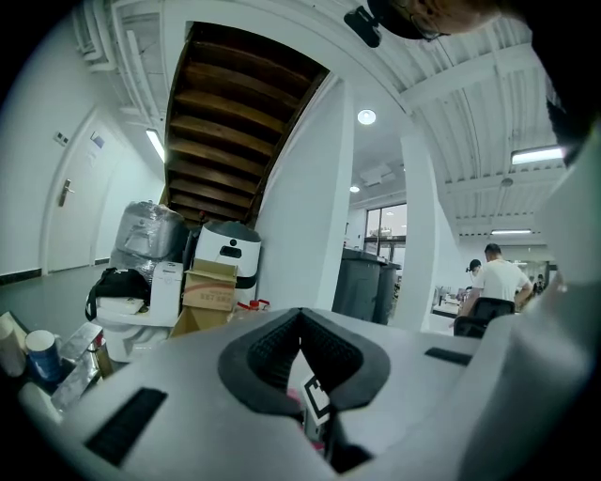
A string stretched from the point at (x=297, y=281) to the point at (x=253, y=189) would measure 1.5 m.
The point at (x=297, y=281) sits 0.7 m from the camera.
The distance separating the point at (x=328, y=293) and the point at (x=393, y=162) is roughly 6.1 m.
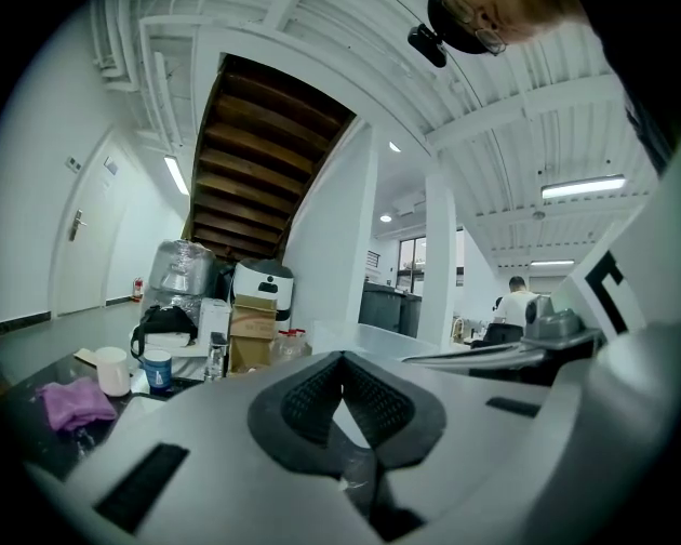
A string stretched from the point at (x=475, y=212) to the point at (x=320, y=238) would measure 2.7 m.
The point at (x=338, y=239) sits 1.2 m from the camera.
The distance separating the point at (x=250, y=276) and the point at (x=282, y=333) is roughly 0.5 m.
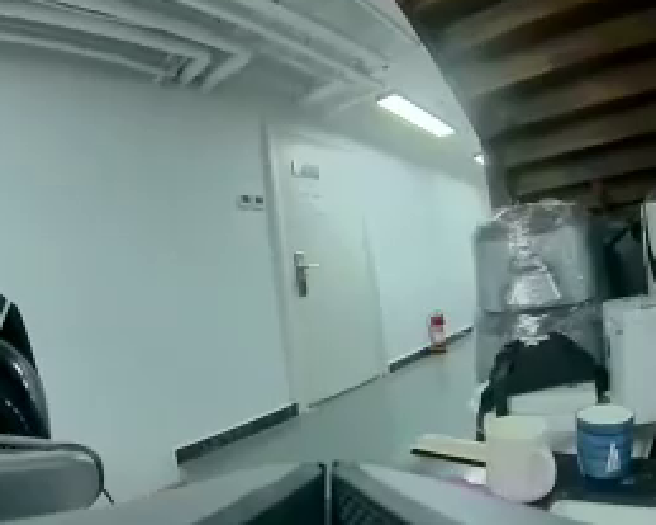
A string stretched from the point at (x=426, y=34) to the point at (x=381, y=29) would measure 0.9 m.
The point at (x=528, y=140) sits 2.1 m from the camera.
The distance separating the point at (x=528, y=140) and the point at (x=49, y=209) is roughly 2.7 m.
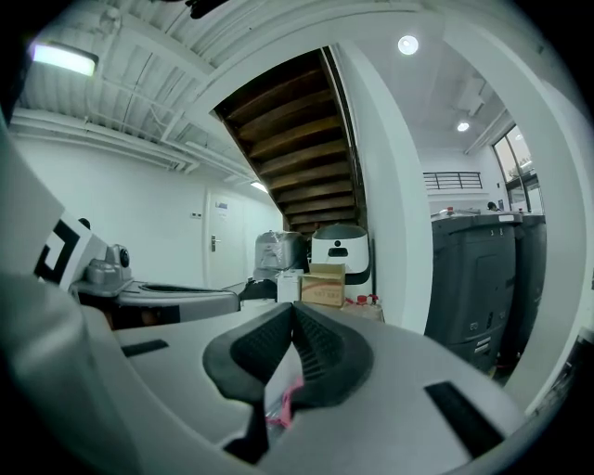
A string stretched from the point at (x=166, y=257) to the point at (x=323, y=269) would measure 2.3 m.
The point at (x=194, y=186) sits 2.2 m from the camera.
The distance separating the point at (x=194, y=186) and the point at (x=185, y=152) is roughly 0.7 m.
